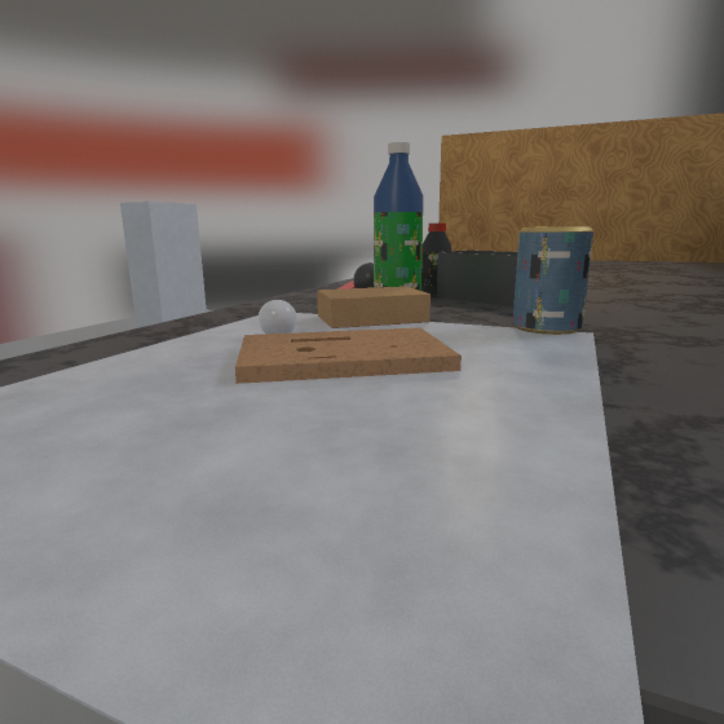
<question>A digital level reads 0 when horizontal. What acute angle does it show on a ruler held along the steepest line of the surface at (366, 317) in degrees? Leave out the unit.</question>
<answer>90</answer>
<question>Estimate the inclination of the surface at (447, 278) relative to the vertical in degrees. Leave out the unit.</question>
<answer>0</answer>
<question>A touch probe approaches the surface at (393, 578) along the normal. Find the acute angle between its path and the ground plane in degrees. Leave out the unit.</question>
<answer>90</answer>
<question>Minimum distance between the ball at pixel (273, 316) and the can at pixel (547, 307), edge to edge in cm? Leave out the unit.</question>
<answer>24</answer>
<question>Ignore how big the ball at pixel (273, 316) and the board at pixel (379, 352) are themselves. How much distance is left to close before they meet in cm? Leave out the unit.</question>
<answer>2</answer>
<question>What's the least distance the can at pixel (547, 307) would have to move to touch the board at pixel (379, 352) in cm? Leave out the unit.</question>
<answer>12</answer>
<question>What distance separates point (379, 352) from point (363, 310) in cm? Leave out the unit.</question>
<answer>17</answer>
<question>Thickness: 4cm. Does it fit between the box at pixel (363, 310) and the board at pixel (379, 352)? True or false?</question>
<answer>True.</answer>
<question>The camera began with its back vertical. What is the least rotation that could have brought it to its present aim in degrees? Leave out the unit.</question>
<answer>15</answer>
